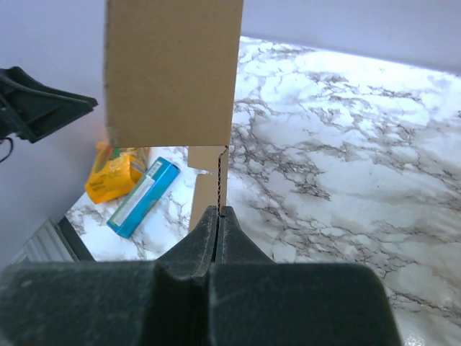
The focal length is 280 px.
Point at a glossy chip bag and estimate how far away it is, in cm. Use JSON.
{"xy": [117, 169], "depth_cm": 63.7}
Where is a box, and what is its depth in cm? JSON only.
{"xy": [159, 176], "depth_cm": 61.7}
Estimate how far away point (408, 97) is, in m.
0.524
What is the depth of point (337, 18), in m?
0.590
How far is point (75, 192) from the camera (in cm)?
77.5
